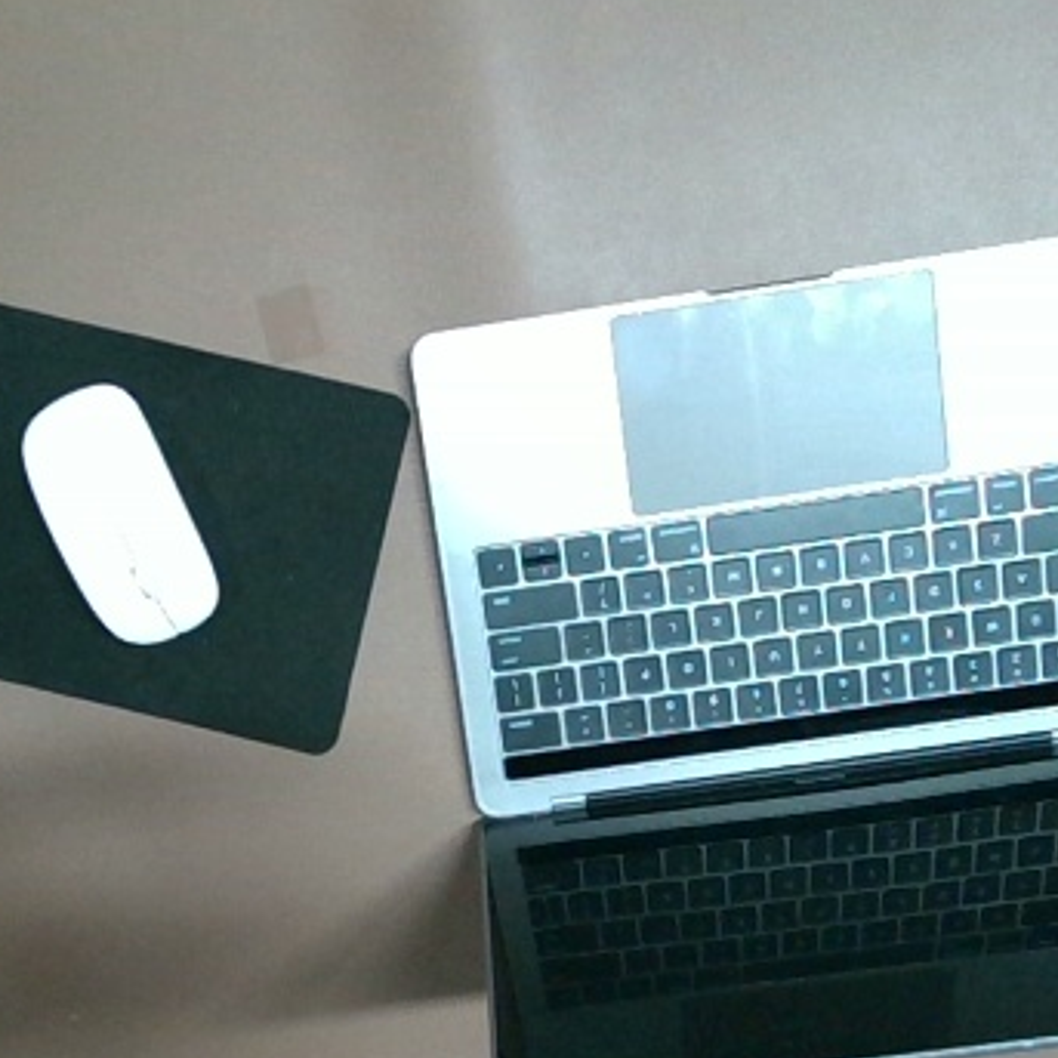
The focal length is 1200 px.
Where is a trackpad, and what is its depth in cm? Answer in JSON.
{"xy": [800, 387], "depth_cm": 49.8}
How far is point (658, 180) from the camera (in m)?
0.493
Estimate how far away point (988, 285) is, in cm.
48.8
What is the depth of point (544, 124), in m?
0.492
